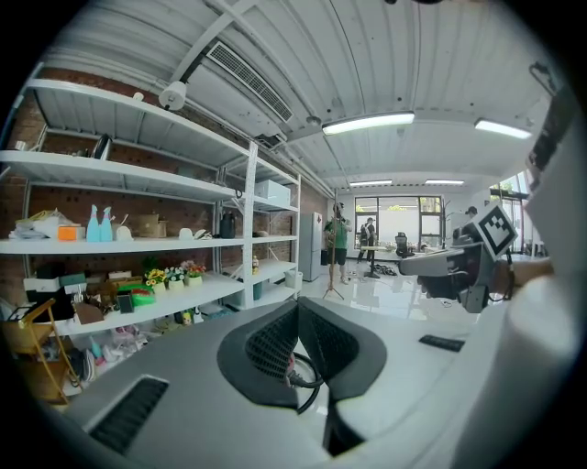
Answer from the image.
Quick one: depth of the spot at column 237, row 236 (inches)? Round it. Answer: 54 in
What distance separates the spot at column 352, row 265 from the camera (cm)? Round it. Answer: 426 cm
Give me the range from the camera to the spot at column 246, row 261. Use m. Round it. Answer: 1.24 m
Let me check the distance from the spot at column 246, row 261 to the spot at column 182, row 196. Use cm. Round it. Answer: 93 cm
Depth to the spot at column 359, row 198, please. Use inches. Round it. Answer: 211 in
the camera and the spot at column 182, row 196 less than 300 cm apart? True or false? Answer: true
